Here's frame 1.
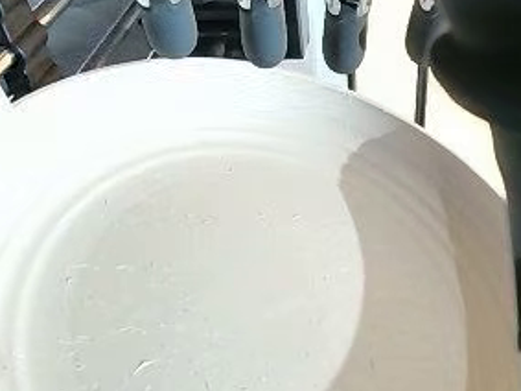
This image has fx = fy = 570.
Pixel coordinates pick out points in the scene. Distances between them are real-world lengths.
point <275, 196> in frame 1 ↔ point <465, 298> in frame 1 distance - 8.0 cm
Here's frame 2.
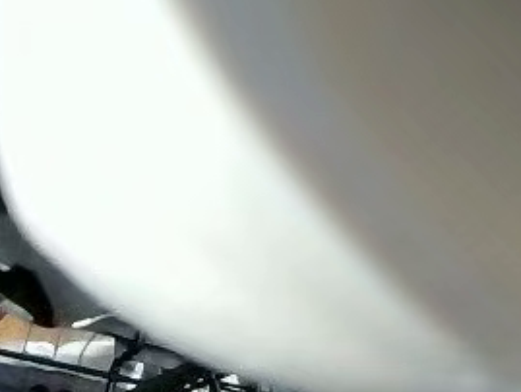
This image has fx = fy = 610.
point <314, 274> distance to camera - 10.7 cm
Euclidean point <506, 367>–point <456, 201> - 3.4 cm
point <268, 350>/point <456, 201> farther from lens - point <268, 350>
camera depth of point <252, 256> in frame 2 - 11.1 cm
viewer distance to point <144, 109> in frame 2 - 10.2 cm
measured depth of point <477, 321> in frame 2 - 10.3 cm
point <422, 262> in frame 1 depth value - 21.4 cm
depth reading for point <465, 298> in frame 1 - 20.7 cm
